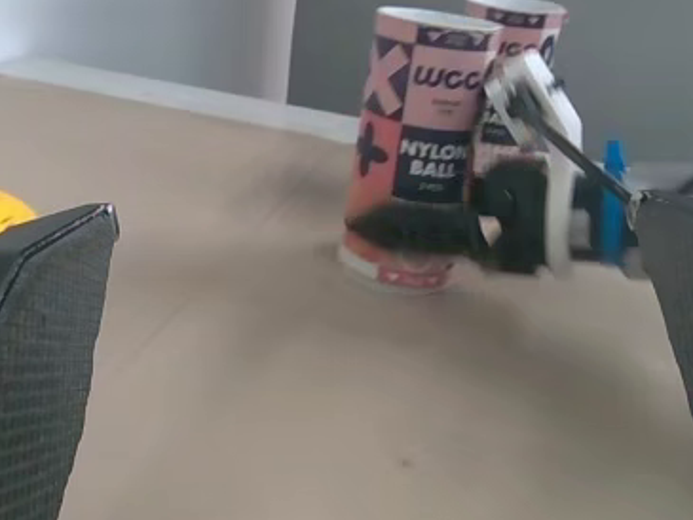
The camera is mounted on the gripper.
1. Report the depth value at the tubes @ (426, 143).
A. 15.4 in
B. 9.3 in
A.
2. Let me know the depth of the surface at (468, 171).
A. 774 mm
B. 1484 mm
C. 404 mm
C.
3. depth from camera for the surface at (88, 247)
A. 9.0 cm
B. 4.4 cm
A.
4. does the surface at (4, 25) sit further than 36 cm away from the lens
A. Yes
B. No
A.
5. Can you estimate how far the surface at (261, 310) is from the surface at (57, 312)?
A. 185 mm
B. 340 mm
B.
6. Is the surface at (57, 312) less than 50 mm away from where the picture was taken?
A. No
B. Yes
A.
